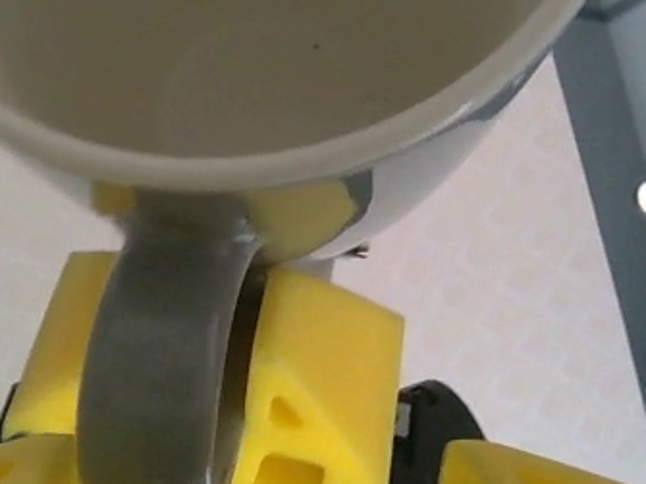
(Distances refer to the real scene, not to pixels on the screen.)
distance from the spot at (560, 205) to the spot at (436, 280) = 16 cm
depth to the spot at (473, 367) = 76 cm
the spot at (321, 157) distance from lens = 6 cm
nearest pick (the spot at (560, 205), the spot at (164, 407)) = the spot at (164, 407)
